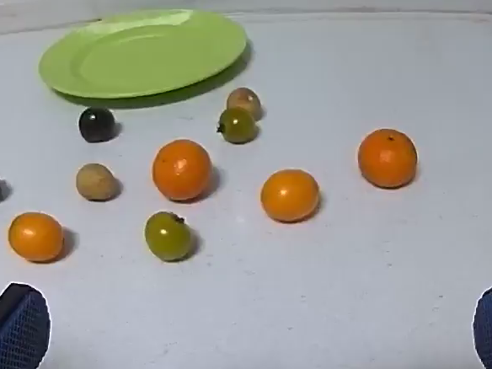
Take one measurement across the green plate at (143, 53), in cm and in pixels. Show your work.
Actual span: about 21.8 cm
Opposite edges: (39, 71), (246, 37)
Apparent span = sqrt((246 - 39)^2 + (71 - 37)^2) = 210 px
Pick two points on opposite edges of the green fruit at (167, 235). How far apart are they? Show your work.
Actual span: about 3.1 cm
Opposite edges: (152, 215), (184, 258)
Apparent span = sqrt((184 - 152)^2 + (258 - 215)^2) = 54 px
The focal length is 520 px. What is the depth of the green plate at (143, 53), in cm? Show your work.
Depth = focal length * actual span / apparent span = 520 * 21.8 / 210 = 54.0 cm
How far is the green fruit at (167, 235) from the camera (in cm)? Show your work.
Depth = focal length * actual span / apparent span = 520 * 3.1 / 54 = 29.9 cm
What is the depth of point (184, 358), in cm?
24.2
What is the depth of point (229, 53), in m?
0.511
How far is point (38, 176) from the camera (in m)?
0.373
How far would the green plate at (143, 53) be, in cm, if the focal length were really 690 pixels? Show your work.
Depth = focal length * actual span / apparent span = 690 * 21.8 / 210 = 71.6 cm
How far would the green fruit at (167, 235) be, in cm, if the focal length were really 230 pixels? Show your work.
Depth = focal length * actual span / apparent span = 230 * 3.1 / 54 = 13.2 cm
